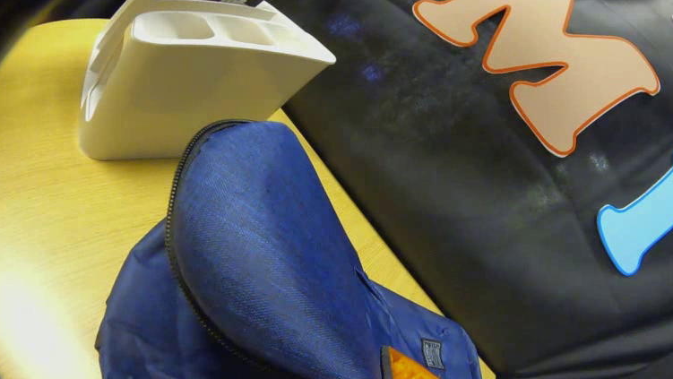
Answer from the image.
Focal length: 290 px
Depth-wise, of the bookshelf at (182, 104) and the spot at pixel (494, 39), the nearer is the bookshelf at (182, 104).
